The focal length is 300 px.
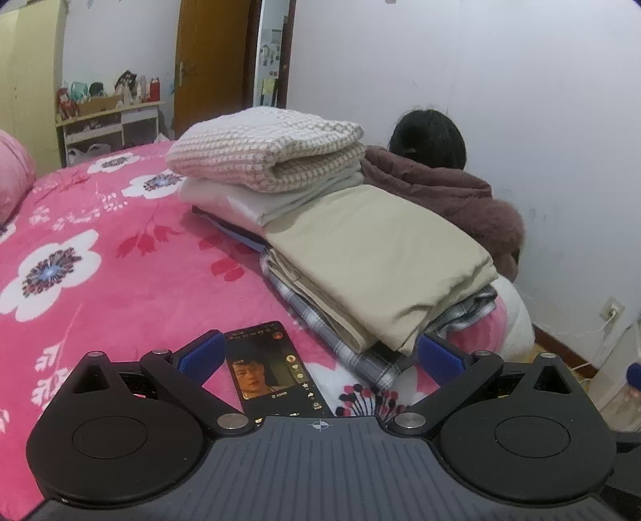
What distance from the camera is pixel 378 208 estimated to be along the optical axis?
17.09 inches

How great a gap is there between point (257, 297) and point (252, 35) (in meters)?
2.740

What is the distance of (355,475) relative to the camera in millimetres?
45

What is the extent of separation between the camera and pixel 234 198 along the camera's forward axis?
1.317ft

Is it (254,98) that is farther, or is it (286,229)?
(254,98)

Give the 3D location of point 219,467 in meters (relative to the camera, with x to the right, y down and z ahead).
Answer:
(-0.019, 0.039, 0.045)

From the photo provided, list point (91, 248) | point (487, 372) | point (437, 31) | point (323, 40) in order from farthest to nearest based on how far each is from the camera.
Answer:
point (323, 40) > point (437, 31) > point (91, 248) > point (487, 372)

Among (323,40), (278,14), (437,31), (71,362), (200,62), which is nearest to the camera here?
(71,362)

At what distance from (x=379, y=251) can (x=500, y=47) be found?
1.122 m

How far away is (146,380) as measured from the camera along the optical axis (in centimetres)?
7.9

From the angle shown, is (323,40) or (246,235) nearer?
(246,235)

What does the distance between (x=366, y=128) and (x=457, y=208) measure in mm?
1120

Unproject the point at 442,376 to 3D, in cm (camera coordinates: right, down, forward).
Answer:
(4.9, 4.6, 10.9)

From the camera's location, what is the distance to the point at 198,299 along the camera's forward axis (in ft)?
1.275

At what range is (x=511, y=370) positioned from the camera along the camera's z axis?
3.16 inches

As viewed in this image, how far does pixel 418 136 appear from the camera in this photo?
1.859 feet

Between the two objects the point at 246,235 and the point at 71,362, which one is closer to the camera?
the point at 71,362

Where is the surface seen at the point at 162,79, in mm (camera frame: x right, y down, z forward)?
(-1242, -1439, 1778)

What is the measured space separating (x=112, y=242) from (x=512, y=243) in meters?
0.789

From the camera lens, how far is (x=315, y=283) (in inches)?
12.70

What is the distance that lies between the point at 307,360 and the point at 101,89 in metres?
2.396

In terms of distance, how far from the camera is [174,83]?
5.788 ft

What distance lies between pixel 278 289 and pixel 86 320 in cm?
28.4
